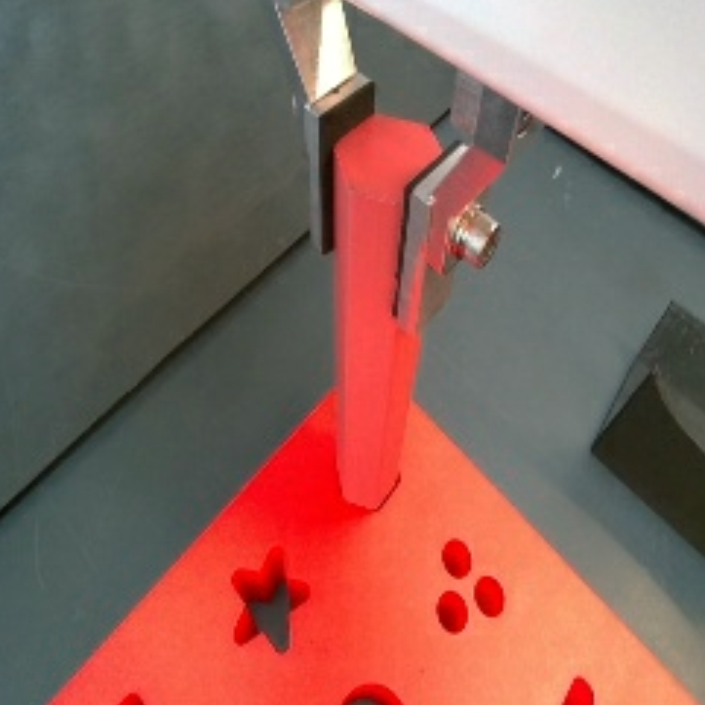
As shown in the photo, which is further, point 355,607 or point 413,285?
point 355,607

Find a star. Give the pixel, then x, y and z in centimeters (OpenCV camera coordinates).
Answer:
(270, 601), at (-4.6, 10.4, 25.4)

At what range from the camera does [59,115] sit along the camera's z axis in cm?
27.2

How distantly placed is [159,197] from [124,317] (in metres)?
0.065

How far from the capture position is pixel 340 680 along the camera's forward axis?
201mm

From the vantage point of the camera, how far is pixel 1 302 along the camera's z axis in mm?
261

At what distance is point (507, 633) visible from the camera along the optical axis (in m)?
0.213

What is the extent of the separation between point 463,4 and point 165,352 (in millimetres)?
288

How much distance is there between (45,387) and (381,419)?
22.2 centimetres

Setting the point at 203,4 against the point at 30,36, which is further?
the point at 203,4

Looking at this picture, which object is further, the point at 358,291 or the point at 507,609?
the point at 507,609

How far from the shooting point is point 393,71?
419mm

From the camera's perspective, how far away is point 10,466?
26.7 cm

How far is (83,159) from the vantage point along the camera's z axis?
28.1 centimetres

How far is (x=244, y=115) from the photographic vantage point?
339 millimetres

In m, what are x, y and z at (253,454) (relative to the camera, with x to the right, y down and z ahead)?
(-0.065, 0.050, 0.299)

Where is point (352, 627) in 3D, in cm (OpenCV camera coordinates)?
(0.0, 9.6, 21.1)

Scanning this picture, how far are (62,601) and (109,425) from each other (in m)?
0.085
